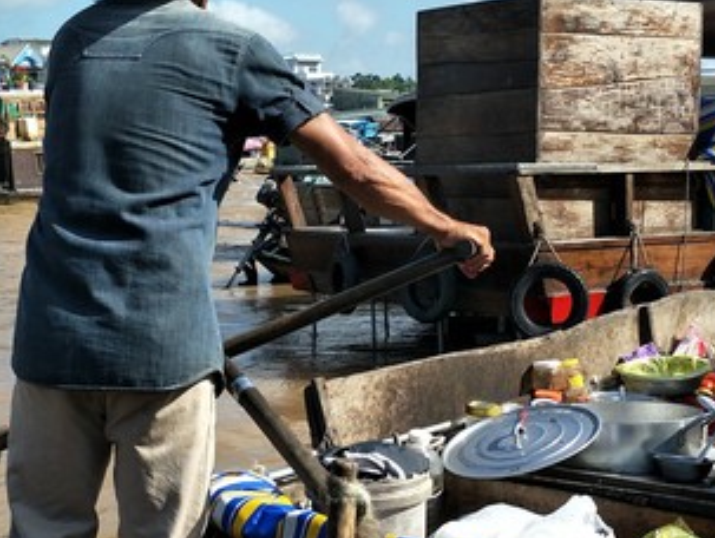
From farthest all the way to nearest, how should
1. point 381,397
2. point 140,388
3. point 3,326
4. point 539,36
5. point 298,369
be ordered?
point 3,326
point 298,369
point 539,36
point 381,397
point 140,388

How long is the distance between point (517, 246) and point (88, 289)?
5.88 meters

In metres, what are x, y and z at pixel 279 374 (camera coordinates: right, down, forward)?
(-0.58, 0.78, 10.21)

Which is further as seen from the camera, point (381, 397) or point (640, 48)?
point (640, 48)

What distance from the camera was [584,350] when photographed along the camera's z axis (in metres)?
6.18

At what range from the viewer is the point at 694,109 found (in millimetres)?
8861

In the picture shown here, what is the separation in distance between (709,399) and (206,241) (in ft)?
10.6

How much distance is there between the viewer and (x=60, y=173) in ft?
8.90

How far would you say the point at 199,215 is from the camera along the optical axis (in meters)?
2.74

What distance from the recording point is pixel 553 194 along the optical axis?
840 cm

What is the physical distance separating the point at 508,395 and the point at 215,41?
339cm

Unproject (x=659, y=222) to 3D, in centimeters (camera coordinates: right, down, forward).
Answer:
(194, -29, 897)

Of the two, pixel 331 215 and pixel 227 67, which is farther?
pixel 331 215

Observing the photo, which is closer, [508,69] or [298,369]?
[508,69]

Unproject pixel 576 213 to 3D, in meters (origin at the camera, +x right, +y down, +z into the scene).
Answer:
(1.34, -0.33, 8.56)

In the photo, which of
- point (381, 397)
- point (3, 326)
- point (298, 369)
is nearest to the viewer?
point (381, 397)

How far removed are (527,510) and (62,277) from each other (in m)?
2.22

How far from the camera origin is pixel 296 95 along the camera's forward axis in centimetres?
273

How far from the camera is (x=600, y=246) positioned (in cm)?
858

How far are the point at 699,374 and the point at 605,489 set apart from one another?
1.23 m

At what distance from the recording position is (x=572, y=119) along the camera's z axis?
828 centimetres

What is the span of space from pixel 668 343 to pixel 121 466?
434cm

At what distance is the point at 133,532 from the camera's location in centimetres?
283
